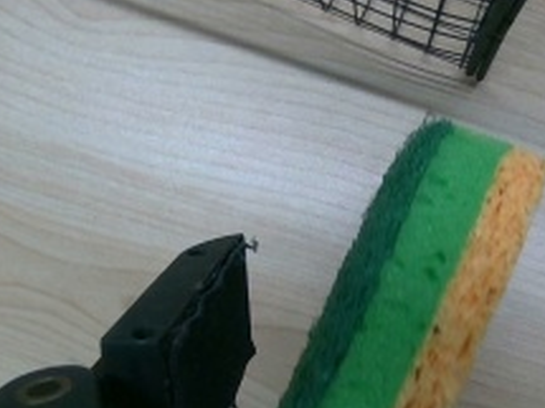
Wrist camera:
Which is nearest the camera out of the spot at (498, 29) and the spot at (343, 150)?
the spot at (498, 29)
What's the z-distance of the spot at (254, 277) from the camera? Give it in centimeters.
19.4 centimetres
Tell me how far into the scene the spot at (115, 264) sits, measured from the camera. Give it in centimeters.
20.4 centimetres
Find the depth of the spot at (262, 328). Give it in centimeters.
19.1 centimetres
